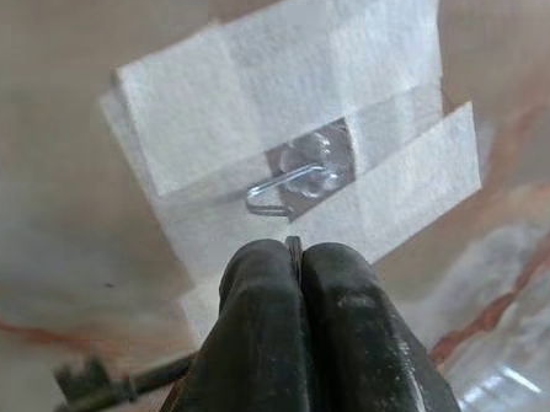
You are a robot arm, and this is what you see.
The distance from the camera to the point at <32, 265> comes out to 118 mm.
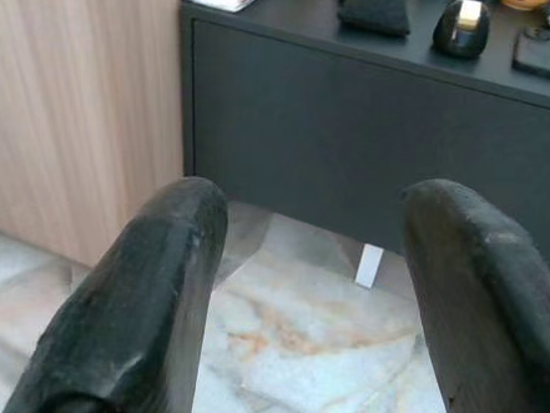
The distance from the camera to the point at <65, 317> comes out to 62 mm.
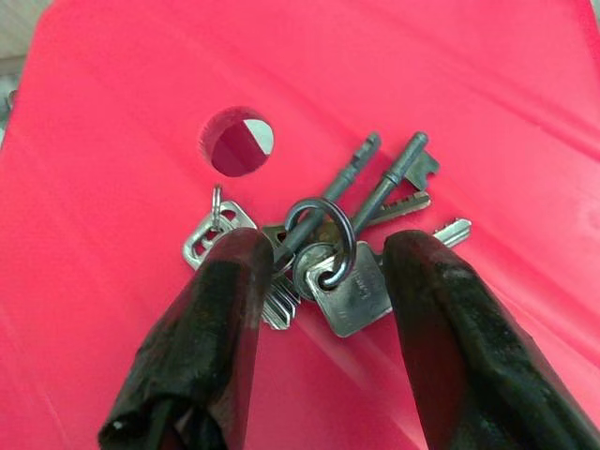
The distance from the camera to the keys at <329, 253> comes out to 113 mm.
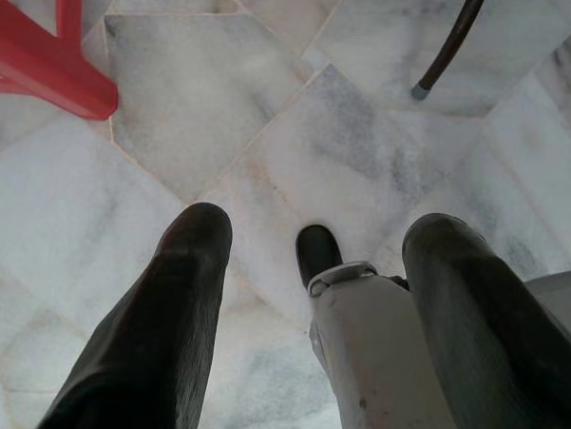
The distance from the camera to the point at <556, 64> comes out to 635 mm.
